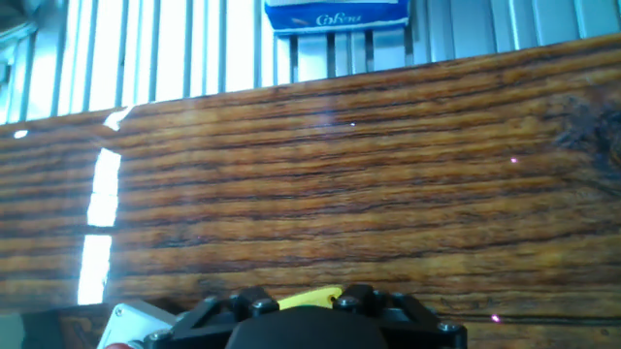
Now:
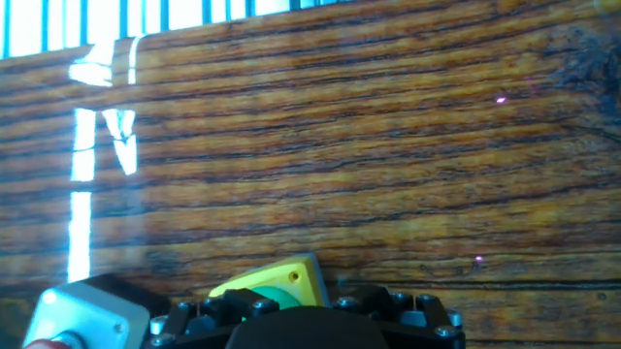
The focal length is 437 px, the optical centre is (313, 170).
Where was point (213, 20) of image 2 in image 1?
[263, 85]
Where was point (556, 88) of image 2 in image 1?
[555, 147]
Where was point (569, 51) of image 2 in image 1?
[564, 116]
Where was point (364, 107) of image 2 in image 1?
[390, 158]
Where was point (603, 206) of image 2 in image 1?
[601, 249]
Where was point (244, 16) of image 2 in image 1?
[288, 82]
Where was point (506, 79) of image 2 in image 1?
[512, 138]
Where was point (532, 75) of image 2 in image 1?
[534, 135]
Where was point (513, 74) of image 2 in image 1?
[518, 134]
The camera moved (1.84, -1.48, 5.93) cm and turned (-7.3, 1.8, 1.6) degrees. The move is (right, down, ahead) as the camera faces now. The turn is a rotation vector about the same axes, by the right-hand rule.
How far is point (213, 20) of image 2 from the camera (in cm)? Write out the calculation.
Match in image 1: (263, 85)
Lens distortion: small
With the camera's turn undone = (263, 85) rotated by (7.3, -1.8, -1.6) degrees = (244, 27)
Shift in x = 244 - 213 = 31 px
Pixels from centre = 244 - 313 = -69 px
Depth = (focal length · move right - pixels from centre · move ahead) / shift = (437 · 1.84 - (-69) · 5.93) / 31 = (804.08 - (-409.17)) / 31 = 1213.25 / 31 = 39.1 cm
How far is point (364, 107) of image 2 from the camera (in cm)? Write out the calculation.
Match in image 1: (390, 158)
Lens distortion: small
With the camera's turn undone = (390, 158) rotated by (7.3, -1.8, -1.6) degrees = (376, 100)
Shift in x = 376 - 364 = 12 px
Pixels from centre = 376 - 313 = 63 px
Depth = (focal length · move right - pixels from centre · move ahead) / shift = (437 · 1.84 - 63 · 5.93) / 12 = (804.08 - 373.59) / 12 = 430.49 / 12 = 35.9 cm
